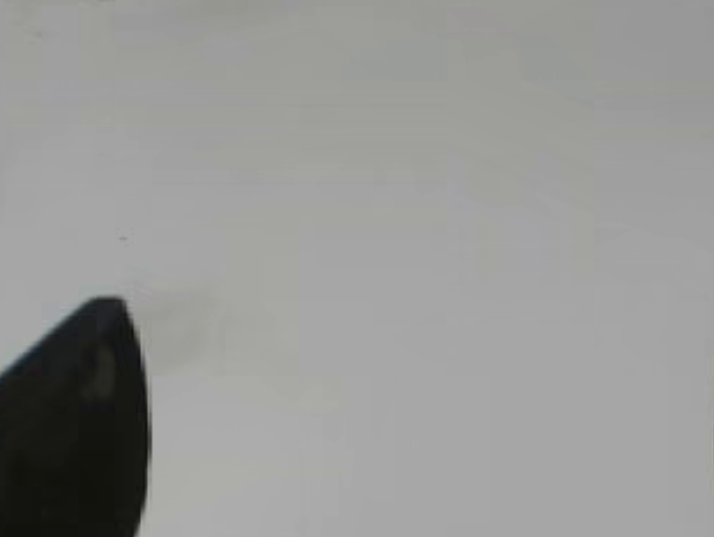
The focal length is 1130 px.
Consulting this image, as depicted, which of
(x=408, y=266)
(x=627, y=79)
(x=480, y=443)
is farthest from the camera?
(x=627, y=79)

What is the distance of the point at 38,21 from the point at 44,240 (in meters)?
0.106

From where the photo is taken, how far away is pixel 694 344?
1.180 ft

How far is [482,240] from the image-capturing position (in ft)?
1.265

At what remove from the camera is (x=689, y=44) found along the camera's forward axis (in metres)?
0.426

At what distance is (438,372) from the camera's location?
0.361 meters

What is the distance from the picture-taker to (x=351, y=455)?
0.349 m

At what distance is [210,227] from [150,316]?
0.038 metres

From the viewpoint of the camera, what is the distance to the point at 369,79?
427mm

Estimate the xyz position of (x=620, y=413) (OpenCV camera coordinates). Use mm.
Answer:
(81, 45, 350)

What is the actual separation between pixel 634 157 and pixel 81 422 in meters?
0.326

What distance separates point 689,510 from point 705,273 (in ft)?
0.267

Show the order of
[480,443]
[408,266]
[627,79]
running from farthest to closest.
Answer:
[627,79]
[408,266]
[480,443]

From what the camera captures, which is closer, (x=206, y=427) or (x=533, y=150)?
(x=206, y=427)

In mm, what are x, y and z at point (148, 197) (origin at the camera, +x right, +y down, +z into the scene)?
(-73, -25, 404)

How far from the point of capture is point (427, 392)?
358mm

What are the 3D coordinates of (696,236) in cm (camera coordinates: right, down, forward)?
(11.6, -1.1, 38.0)

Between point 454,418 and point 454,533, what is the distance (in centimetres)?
3.5

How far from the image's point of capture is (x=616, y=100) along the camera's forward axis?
0.414 metres

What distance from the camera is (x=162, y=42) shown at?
0.443 m

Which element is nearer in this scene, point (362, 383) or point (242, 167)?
point (362, 383)

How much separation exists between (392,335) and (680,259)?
10.1cm

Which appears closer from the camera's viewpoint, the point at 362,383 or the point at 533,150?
the point at 362,383
